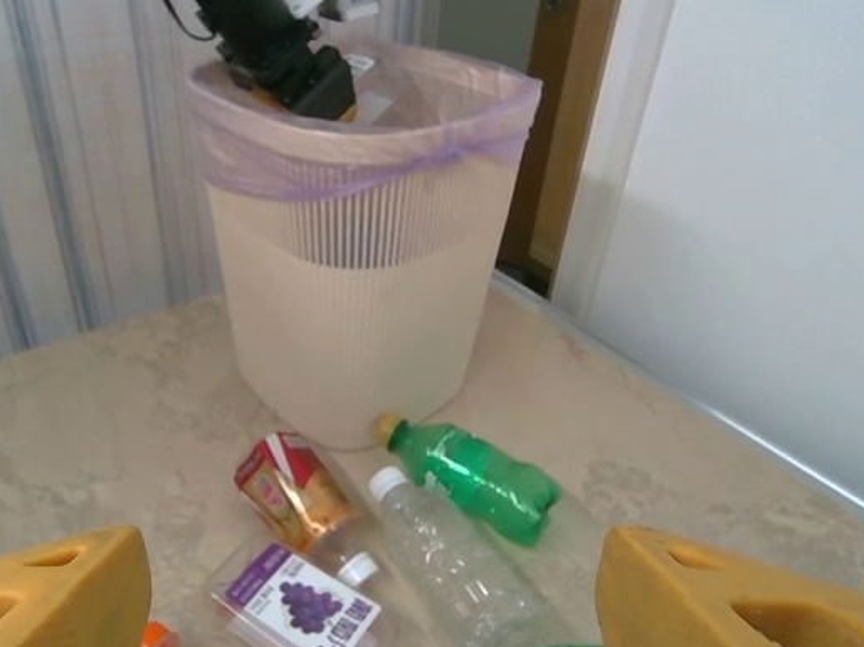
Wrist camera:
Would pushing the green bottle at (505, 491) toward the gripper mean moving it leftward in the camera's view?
yes
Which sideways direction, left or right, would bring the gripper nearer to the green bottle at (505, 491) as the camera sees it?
right
